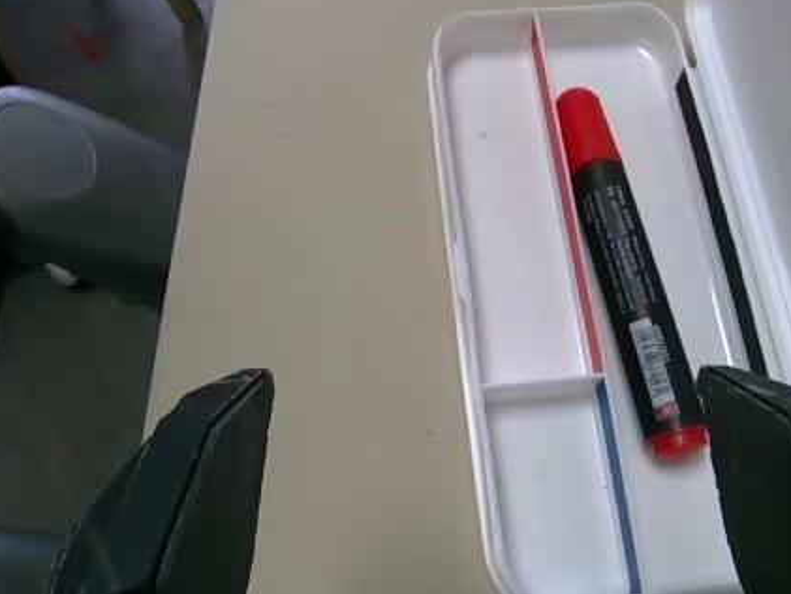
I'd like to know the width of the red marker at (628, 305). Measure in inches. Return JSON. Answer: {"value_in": 0.7}
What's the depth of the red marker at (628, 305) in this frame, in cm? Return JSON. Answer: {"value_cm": 21.6}
